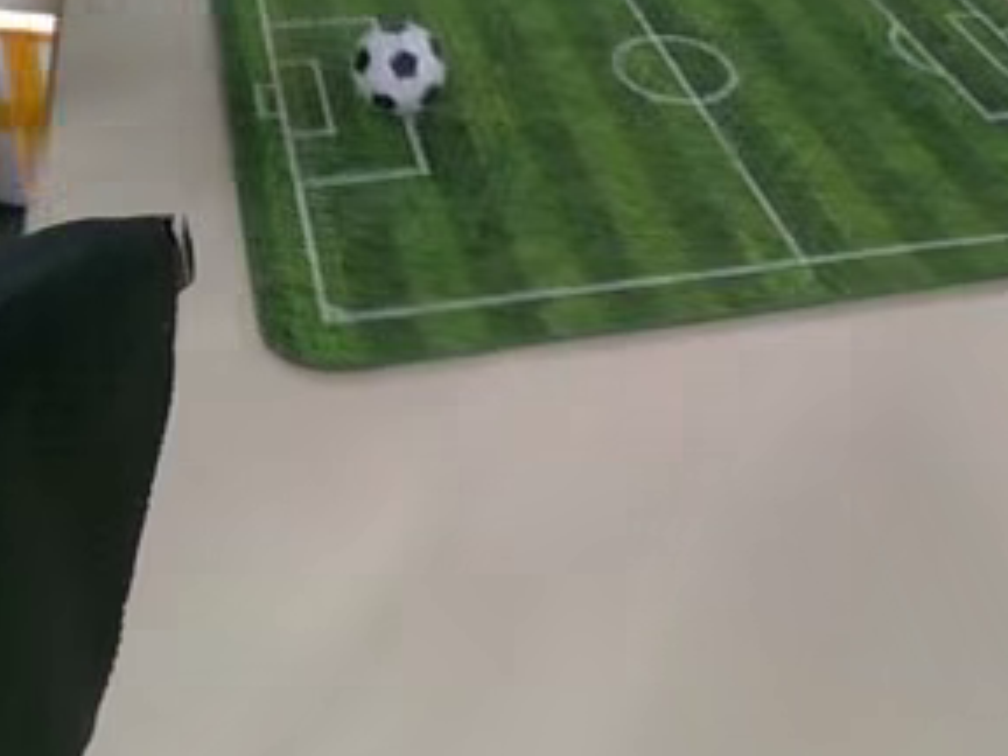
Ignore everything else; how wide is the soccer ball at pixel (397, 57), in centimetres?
2.3

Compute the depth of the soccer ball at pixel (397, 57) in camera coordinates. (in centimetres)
33.9

